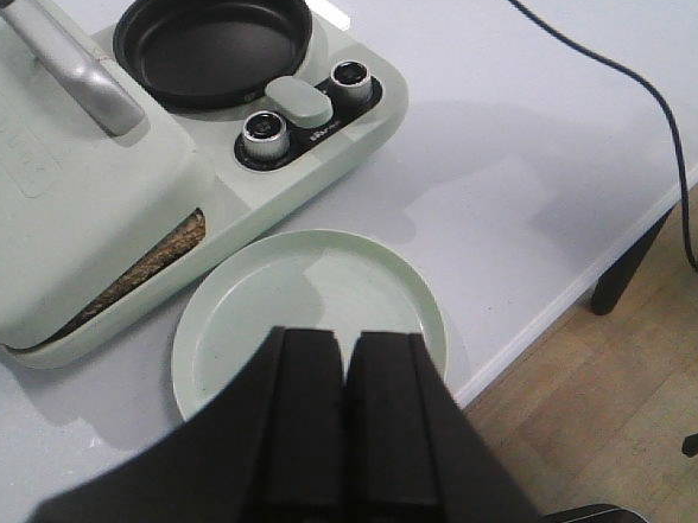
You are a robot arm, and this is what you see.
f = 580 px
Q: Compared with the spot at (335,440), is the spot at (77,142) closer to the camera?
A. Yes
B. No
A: B
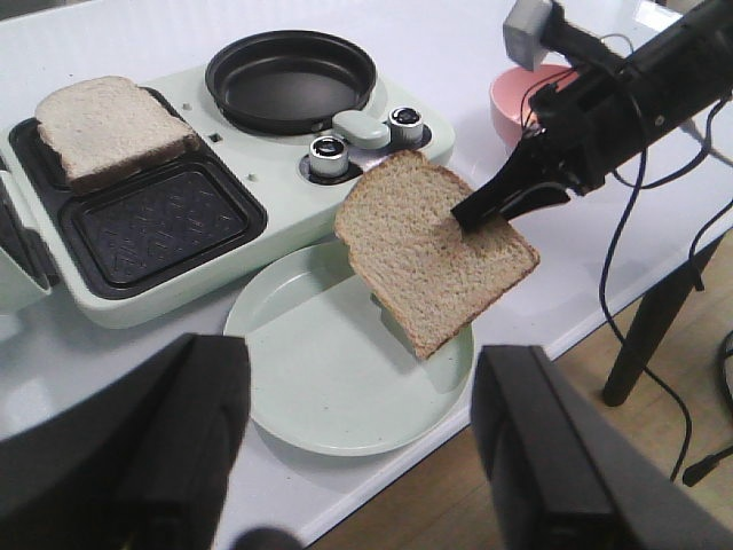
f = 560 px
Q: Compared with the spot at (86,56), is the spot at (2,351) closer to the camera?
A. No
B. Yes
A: B
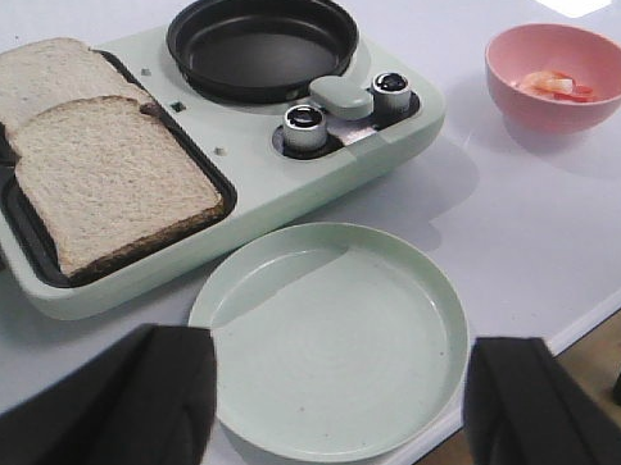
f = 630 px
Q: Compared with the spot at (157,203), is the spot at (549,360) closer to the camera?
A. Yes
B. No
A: A
